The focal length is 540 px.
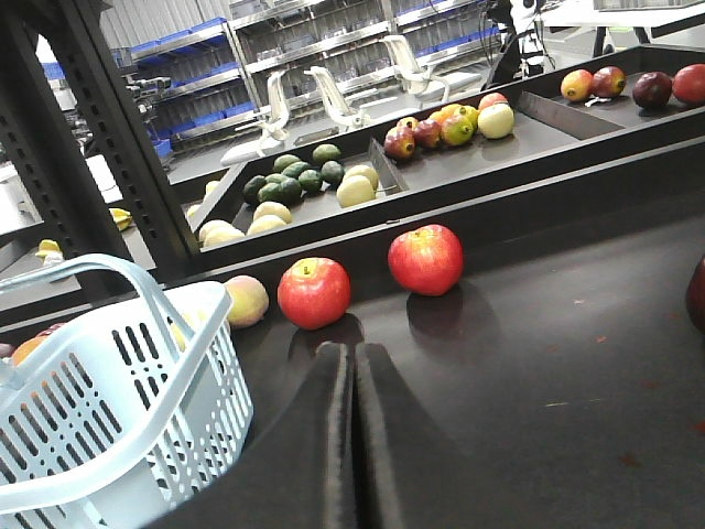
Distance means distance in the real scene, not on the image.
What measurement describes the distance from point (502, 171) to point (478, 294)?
0.278 meters

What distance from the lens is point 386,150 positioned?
1361 mm

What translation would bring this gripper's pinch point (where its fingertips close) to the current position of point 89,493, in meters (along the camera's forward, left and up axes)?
(0.216, 0.158, -0.118)

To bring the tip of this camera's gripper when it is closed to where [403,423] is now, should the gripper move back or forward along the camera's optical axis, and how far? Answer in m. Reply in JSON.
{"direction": "back", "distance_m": 0.036}

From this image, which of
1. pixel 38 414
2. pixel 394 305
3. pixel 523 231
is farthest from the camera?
pixel 523 231

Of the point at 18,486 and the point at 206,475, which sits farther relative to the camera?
the point at 206,475

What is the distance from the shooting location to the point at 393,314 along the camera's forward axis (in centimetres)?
71.0

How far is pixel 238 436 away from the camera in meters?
0.539

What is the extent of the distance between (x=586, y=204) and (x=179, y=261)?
62.3cm

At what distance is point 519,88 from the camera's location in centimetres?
150.5

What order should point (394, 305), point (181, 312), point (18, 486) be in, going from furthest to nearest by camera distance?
point (394, 305) → point (181, 312) → point (18, 486)

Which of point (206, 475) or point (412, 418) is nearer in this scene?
point (412, 418)

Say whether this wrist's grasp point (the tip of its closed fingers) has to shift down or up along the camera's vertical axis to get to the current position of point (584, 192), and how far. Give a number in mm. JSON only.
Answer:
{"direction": "up", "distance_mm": 112}

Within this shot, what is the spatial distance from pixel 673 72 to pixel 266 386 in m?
1.238

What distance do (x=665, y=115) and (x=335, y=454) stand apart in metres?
1.237

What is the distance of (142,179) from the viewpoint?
2.694 ft

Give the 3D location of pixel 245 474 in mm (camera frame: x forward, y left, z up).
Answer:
(69, 13, -28)

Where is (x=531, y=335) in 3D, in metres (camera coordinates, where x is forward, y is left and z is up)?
(0.580, -0.194, -0.091)

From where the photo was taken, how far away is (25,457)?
48.1 centimetres

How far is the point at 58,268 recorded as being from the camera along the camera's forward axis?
1.328ft

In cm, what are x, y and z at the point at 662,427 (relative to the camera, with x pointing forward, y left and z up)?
(42.3, -24.2, -13.6)

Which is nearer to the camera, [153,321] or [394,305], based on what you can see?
[153,321]

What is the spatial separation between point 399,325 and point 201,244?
1.633ft

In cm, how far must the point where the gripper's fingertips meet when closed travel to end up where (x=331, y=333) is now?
60.0

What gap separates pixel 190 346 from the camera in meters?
0.447

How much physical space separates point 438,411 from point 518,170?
49.9 centimetres

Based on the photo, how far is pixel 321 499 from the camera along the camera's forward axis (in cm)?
6.3
